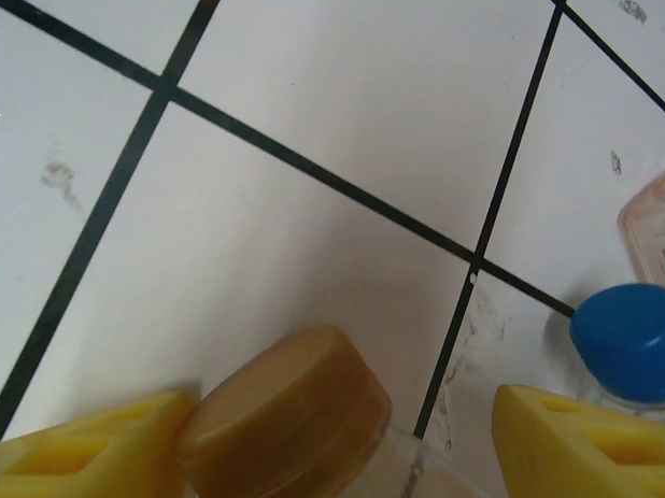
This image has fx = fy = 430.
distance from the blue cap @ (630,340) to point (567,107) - 8.6 centimeters
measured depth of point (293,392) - 7.1 centimeters
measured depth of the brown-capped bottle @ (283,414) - 6.9 centimeters
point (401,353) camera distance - 12.2 centimeters
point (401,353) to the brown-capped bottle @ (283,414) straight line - 6.0 centimeters
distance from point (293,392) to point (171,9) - 8.8 centimeters
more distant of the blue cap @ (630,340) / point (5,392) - the blue cap @ (630,340)
